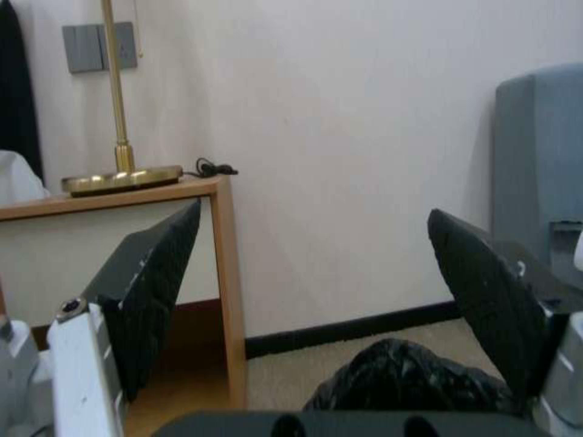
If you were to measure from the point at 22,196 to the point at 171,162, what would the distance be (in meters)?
0.34

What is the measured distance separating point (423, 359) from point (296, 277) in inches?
22.58

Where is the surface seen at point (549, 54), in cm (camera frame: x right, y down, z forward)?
(82.0, -38.9, 93.0)

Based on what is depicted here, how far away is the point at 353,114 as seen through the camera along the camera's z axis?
34.91 inches

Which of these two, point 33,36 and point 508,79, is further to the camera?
point 508,79

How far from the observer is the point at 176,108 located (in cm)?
83.1

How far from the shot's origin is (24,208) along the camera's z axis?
1.603 feet

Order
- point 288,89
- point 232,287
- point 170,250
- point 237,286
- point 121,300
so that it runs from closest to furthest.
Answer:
point 121,300 < point 170,250 < point 232,287 < point 237,286 < point 288,89

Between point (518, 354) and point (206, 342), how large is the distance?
0.87m

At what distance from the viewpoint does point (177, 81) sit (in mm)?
825

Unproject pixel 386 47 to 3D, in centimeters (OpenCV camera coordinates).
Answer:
(28.7, -38.0, 87.9)

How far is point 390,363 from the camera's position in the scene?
359 millimetres

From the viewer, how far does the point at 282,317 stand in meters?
0.92

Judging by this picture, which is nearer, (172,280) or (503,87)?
(172,280)

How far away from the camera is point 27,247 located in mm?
502

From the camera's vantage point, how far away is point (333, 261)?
0.92 meters

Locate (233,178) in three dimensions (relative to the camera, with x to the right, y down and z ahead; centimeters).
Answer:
(-16.4, -8.7, 86.3)

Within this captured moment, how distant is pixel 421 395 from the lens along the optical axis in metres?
0.34

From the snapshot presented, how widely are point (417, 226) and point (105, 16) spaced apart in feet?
3.00

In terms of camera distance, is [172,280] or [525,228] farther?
[525,228]

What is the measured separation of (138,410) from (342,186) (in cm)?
67.9

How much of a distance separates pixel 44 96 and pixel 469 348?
130.7 centimetres

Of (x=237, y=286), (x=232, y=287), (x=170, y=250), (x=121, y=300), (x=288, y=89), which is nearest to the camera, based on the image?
(x=121, y=300)
